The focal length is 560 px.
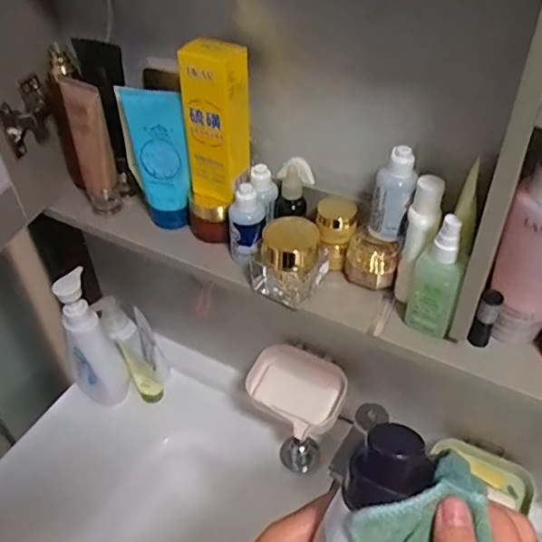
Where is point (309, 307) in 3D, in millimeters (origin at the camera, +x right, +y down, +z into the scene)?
(41, 39, 601)

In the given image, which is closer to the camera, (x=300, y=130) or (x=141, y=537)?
(x=300, y=130)

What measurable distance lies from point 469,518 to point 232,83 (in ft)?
1.337

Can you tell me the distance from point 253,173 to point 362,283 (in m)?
0.162

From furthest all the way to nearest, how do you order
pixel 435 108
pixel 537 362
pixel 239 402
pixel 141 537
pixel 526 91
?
pixel 239 402 → pixel 141 537 → pixel 435 108 → pixel 537 362 → pixel 526 91

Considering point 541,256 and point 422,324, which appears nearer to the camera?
point 541,256

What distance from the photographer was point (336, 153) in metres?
0.606

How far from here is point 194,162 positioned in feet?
1.949

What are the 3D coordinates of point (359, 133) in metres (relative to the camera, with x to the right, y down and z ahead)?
(0.094, -0.146, 0.597)

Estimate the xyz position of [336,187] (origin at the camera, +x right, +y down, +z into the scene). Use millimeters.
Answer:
(72, -92, 614)

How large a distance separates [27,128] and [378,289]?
17.34 inches

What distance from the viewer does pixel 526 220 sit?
16.82 inches

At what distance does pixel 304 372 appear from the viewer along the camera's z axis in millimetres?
809

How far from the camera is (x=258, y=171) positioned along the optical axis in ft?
1.939

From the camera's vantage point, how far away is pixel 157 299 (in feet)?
2.900

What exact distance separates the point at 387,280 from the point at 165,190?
0.875ft

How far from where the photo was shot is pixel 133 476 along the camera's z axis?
2.826ft

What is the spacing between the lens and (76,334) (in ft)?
2.767

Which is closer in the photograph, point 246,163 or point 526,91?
point 526,91

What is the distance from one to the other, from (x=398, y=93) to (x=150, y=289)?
499mm

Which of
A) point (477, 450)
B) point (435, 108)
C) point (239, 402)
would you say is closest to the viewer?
point (435, 108)

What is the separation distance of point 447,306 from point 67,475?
64.9cm

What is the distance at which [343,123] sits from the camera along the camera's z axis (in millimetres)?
595
